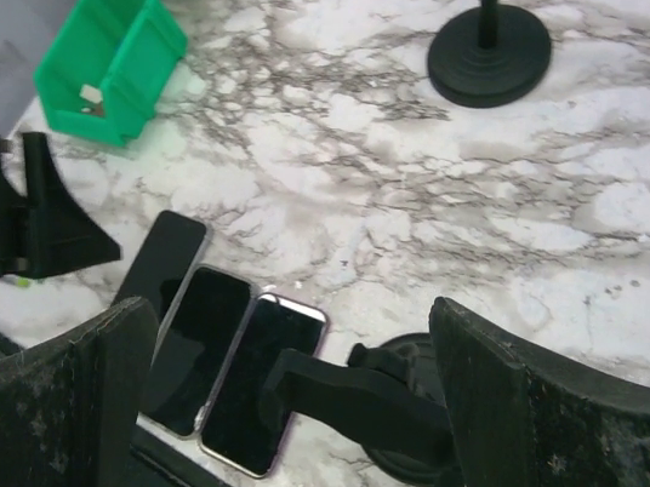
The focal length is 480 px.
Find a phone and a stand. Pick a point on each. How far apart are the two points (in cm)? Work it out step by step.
Phone: at (281, 324), depth ≈ 41.7 cm
Stand: at (489, 57), depth ≈ 43.4 cm
Offset across the image ≈ 30.8 cm
Depth offset = 43.4 − 41.7 = 1.7 cm
Distance = √(offset across the image² + depth offset²) = √(30.8² + 1.7²) = 30.8 cm
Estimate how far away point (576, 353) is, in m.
0.347
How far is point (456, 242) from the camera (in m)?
0.403
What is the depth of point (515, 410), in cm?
8.7
